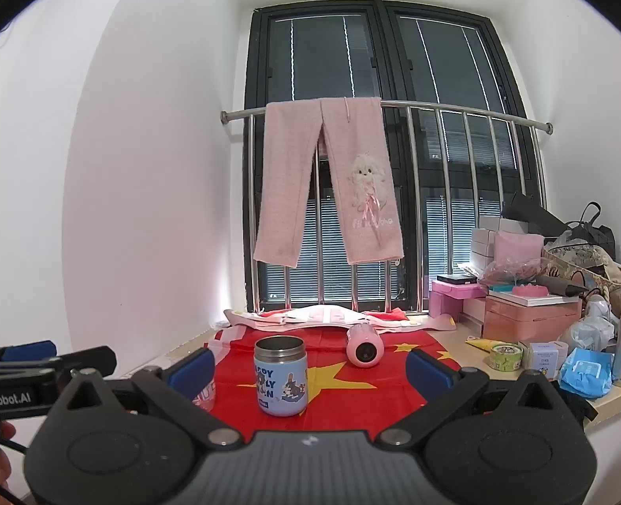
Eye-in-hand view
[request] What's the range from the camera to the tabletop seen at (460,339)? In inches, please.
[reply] Approximately 28.8 in.
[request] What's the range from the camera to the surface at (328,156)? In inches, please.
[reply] Approximately 42.4 in.
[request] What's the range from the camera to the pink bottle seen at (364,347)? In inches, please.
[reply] Approximately 23.0 in.
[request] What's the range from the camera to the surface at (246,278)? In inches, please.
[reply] Approximately 49.4 in.
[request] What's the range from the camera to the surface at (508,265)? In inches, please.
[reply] Approximately 26.1 in.
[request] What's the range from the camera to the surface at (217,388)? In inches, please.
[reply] Approximately 19.3 in.
